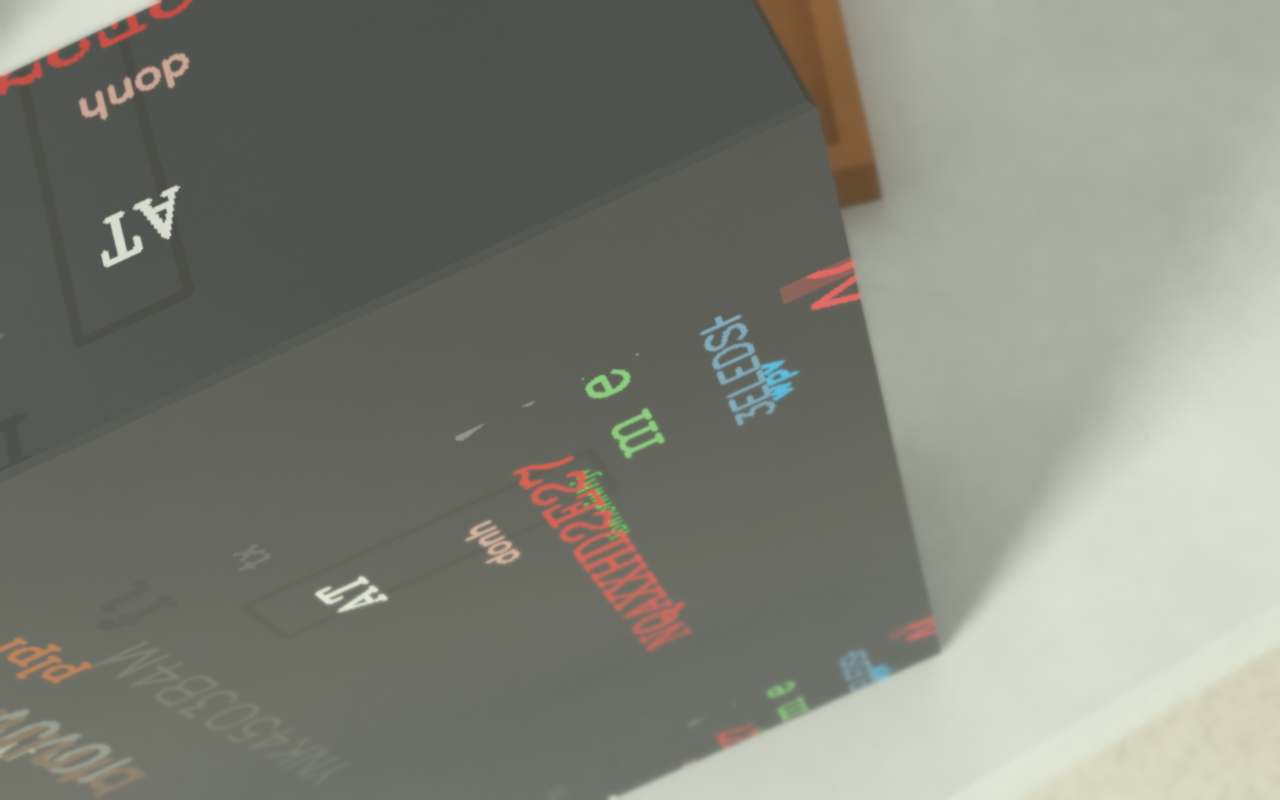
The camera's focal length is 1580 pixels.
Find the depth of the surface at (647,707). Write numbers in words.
Twelve inches
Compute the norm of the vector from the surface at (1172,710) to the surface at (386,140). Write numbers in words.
Forty-five inches
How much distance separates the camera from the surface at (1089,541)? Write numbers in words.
Fourteen inches
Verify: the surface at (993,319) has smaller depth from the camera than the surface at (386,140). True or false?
False
